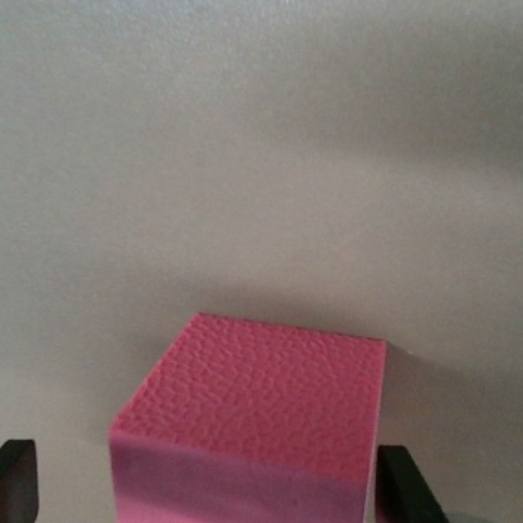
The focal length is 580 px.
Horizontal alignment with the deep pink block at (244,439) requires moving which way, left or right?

right

